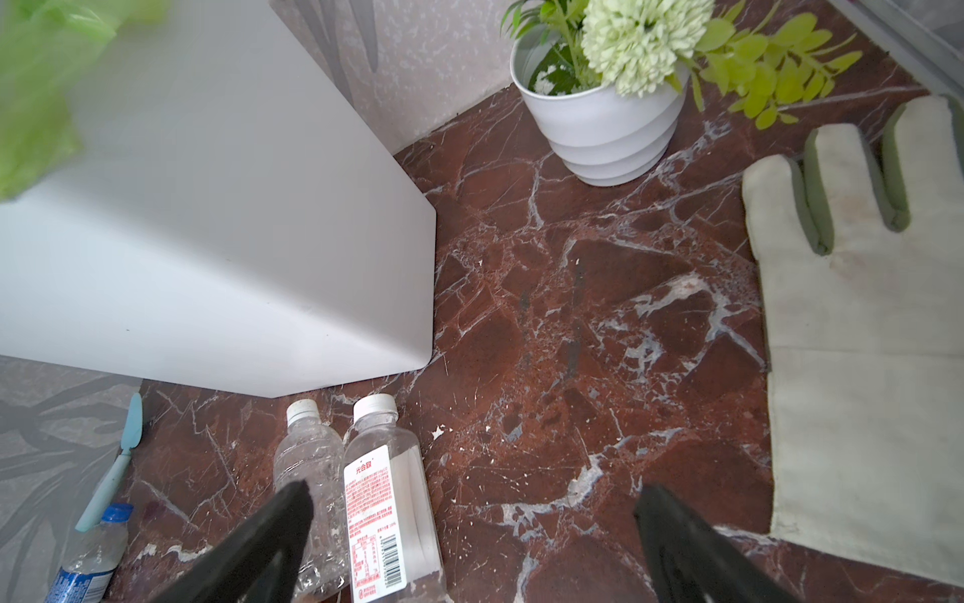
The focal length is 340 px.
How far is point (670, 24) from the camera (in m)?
0.168
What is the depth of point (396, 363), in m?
0.323
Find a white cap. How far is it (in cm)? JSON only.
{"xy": [379, 403], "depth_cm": 31.6}
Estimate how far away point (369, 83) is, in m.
0.476
